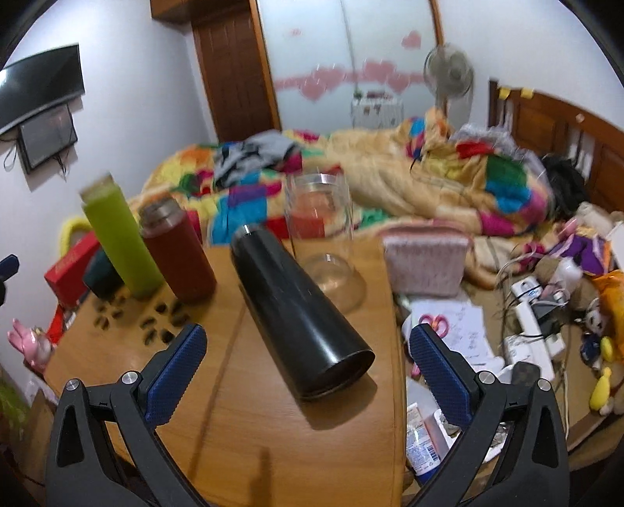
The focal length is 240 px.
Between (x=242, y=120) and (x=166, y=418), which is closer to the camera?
(x=166, y=418)

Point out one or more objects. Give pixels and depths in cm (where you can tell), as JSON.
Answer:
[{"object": "black cylindrical cup", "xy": [300, 312], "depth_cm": 18.0}, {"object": "round wooden table", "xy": [272, 448], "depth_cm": 14.4}, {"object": "clear glass", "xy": [320, 233]}, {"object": "pink box", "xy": [424, 261], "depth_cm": 41.1}]

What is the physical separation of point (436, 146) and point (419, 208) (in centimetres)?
28.0

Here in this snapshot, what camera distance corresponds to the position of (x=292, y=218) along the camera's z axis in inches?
9.35

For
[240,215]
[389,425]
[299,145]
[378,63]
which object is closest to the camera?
[389,425]

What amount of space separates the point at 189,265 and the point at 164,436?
0.19 metres

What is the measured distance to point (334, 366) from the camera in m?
0.15

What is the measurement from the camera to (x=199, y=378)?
19.7 centimetres

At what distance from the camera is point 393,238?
0.41 meters

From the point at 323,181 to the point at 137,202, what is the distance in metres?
0.71

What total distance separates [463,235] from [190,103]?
2.88 meters

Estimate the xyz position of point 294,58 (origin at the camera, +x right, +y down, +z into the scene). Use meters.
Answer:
(-0.101, -1.697, 1.517)

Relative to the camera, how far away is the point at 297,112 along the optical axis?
185.7 centimetres

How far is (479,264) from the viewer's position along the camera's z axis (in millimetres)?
435

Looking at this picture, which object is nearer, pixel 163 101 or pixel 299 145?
pixel 299 145

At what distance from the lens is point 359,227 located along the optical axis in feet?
1.73

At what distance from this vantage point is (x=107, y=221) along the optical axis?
0.727ft

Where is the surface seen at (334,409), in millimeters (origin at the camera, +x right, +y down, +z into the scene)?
(22, 121, 166)
